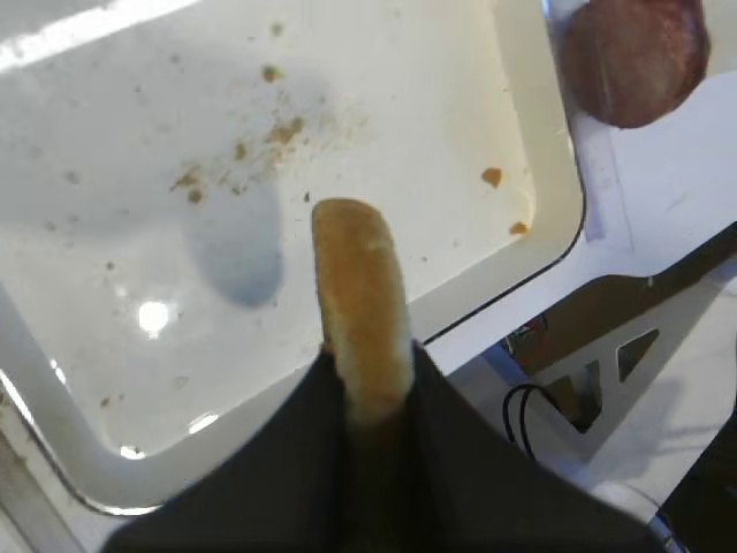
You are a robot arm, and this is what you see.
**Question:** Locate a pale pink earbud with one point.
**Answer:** The camera can't see the pale pink earbud from here.

**Question:** Point to a silver tray, then give the depth in cm.
**Answer:** [127, 160], 21.2 cm

